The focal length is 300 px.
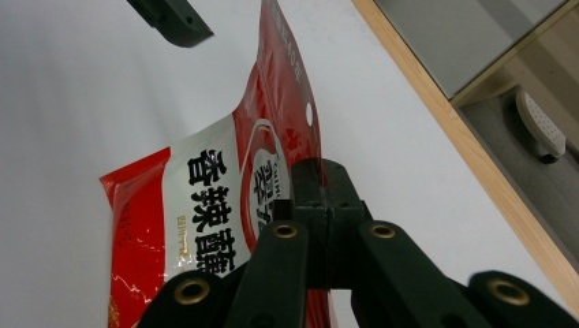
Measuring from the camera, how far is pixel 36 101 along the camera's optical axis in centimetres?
25.2

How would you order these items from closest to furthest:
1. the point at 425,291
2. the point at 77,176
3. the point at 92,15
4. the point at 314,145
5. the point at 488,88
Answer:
1. the point at 425,291
2. the point at 314,145
3. the point at 77,176
4. the point at 92,15
5. the point at 488,88

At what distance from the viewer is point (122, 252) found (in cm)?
21.4

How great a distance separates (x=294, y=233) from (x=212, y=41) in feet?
1.101

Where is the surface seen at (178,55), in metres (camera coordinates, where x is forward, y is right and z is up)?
(0.325, -0.122, 0.119)

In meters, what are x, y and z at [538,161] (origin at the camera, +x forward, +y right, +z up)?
(1.513, 1.285, 0.009)

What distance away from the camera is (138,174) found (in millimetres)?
234

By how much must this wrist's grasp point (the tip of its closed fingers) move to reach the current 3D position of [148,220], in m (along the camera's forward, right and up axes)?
(0.105, -0.112, -0.035)

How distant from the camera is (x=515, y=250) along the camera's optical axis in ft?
1.144

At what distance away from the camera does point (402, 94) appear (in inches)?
16.52

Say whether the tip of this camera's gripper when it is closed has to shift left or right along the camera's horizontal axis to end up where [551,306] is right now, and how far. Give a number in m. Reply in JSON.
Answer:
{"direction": "right", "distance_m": 0.037}

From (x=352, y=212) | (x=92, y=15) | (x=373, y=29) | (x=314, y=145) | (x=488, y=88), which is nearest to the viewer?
(x=352, y=212)

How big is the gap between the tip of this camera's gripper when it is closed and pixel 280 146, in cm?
3.4

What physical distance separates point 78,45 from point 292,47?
27.8cm

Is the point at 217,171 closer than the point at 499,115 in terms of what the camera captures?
Yes

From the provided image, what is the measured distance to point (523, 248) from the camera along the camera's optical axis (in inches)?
13.96

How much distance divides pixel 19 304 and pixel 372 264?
0.779ft

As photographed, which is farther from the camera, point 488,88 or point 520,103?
point 520,103

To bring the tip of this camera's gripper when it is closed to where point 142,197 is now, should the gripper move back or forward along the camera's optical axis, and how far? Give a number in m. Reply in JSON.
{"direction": "forward", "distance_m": 0.112}

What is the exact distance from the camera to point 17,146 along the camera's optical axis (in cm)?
23.1

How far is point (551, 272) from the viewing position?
1.238 feet

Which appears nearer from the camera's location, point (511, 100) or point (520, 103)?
point (520, 103)

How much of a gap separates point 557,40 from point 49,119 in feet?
4.817

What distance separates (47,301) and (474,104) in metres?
1.856

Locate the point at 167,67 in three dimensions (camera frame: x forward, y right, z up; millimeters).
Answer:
(313, -129, 102)

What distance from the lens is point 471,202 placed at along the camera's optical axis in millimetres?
362

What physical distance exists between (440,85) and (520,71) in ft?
1.072
